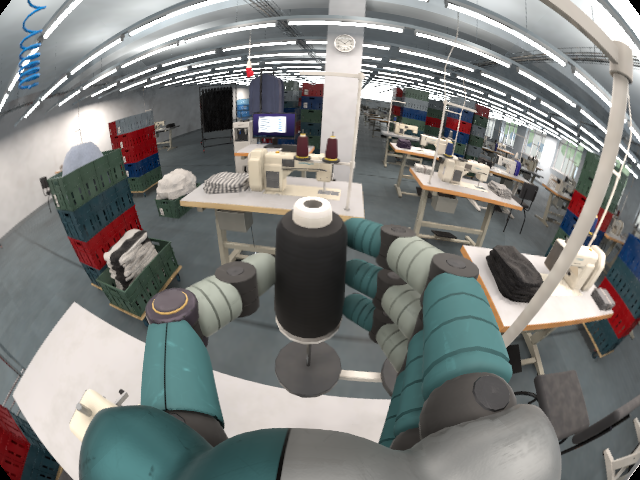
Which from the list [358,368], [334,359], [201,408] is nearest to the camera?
[201,408]

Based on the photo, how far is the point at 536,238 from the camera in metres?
2.822

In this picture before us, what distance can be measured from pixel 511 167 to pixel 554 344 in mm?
3093

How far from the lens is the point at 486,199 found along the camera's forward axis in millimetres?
1811

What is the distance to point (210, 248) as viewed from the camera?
219.7 cm

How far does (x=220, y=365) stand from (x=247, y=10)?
13.033 feet

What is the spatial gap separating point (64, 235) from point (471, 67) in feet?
22.309

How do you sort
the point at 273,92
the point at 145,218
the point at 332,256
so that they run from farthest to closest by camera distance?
the point at 273,92, the point at 145,218, the point at 332,256

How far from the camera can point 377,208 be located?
3.134 metres

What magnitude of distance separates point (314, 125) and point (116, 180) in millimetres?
3556

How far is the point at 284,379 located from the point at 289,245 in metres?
0.226

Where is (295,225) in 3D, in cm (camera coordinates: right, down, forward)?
(-1.7, -1.0, 15.8)

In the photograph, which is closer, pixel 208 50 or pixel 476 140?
pixel 208 50

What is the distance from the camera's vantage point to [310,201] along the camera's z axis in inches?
6.59

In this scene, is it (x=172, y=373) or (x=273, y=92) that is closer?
(x=172, y=373)

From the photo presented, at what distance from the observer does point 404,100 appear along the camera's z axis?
15.569 ft

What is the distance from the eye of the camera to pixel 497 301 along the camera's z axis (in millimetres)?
771

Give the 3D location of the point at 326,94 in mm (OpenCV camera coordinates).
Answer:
(77, -1727, 2433)

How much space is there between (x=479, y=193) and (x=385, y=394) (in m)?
1.928

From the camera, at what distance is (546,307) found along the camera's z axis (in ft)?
2.341

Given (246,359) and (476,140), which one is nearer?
(246,359)

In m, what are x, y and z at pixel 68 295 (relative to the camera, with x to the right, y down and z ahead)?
(-2.554, 0.564, 1.356)

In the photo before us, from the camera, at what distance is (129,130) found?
253.1 centimetres
